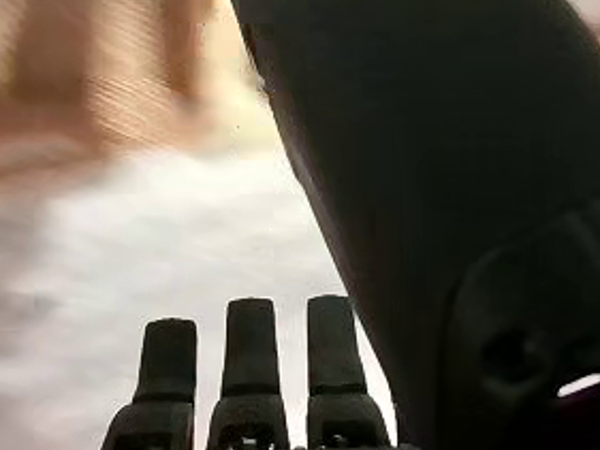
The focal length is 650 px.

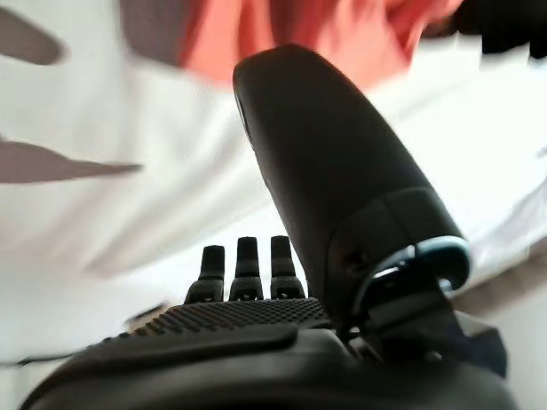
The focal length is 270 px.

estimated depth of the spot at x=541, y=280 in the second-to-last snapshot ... 2.0 inches
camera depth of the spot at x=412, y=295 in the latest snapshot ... 2.0 inches
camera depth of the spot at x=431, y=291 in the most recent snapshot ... 2.0 inches
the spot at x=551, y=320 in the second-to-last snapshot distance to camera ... 1.9 inches
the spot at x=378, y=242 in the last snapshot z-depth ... 1.9 inches
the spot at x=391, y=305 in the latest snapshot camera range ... 2.0 inches
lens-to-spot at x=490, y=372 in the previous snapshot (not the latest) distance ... 2.0 inches
